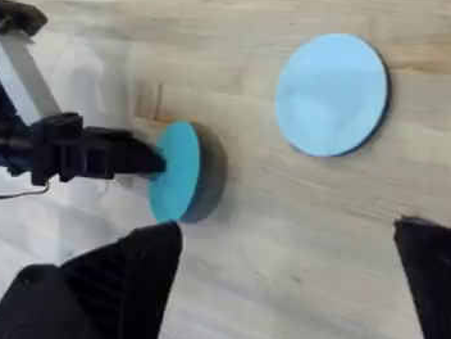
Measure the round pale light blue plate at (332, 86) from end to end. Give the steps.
Actual size ≈ 11.3 cm
Edges: (331, 35), (331, 156)
Size in pixels = 156 − 35 = 121 px
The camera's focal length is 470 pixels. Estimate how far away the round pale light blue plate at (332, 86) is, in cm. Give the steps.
Depth = focal length × actual size / size in pixels = 470 × 11.3 / 121 = 43.9 cm
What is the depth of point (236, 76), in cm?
50.2
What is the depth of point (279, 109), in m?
0.47
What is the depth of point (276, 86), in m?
0.47
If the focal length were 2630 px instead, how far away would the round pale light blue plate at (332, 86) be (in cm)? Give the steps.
Depth = focal length × actual size / size in pixels = 2630 × 11.3 / 121 = 245.6 cm
